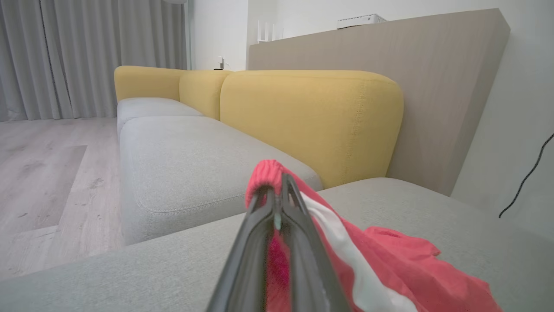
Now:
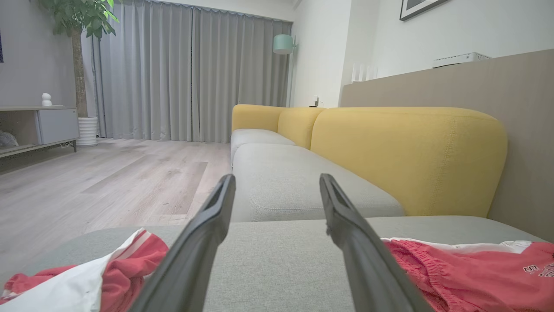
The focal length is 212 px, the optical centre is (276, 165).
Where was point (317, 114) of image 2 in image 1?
[223, 78]
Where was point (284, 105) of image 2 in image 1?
[184, 66]
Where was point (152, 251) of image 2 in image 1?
out of view
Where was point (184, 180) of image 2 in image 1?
[50, 176]
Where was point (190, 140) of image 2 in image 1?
[59, 117]
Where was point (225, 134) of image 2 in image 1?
[109, 106]
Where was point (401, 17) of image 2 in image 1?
out of view
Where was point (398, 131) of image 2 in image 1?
[311, 97]
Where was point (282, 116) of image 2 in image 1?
[183, 80]
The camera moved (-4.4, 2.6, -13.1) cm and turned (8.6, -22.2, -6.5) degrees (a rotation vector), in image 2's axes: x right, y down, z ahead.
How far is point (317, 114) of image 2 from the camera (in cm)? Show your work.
Match in image 1: (223, 78)
Lens distortion: small
With the camera's turn undone = (223, 78) rotated by (-8.6, 22.2, 6.5) degrees = (315, 114)
Disparity in x = 315 - 317 = -2 px, too small to triangulate
Depth by eye ≈ 171.4 cm
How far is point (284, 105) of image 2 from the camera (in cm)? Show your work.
Match in image 1: (184, 66)
Lens distortion: small
With the camera's turn undone = (184, 66) rotated by (-8.6, 22.2, 6.5) degrees = (282, 104)
Disparity in x = 282 - 284 = -2 px, too small to triangulate
Depth by eye ≈ 373.5 cm
